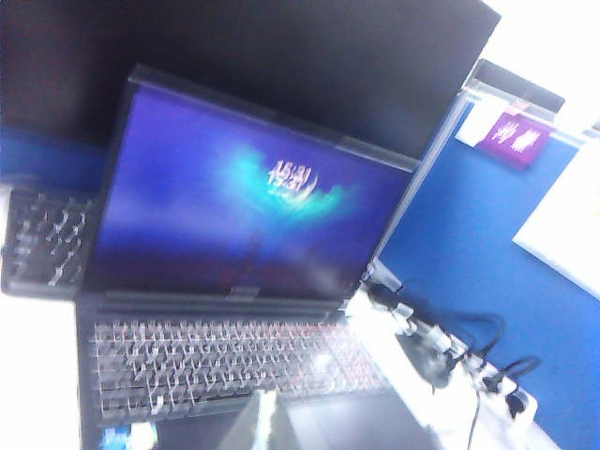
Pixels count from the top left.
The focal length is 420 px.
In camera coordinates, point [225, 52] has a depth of 47.4 cm.
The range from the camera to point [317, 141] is 46.2 cm.
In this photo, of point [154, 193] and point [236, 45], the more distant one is point [236, 45].
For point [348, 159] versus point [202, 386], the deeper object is point [348, 159].
